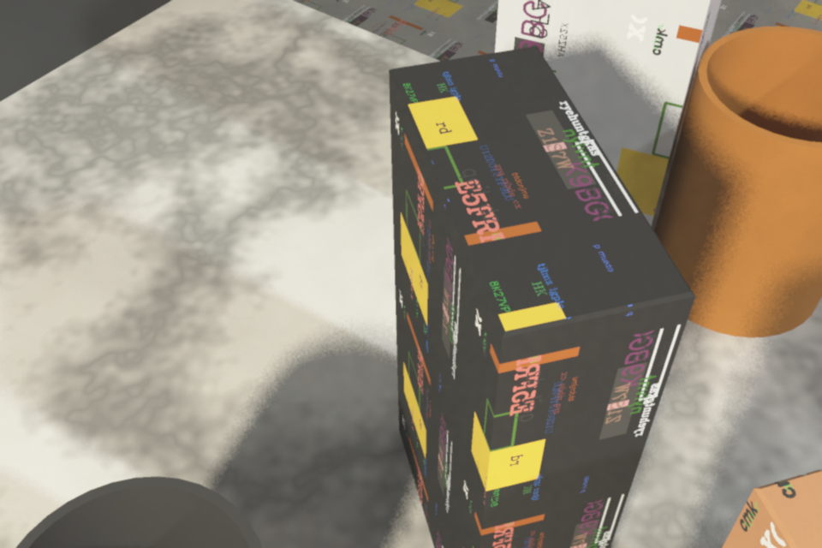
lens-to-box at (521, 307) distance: 175 millimetres.
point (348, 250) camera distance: 418 millimetres.
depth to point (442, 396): 246 millimetres.
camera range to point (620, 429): 209 millimetres.
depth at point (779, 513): 169 millimetres.
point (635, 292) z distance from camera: 178 millimetres.
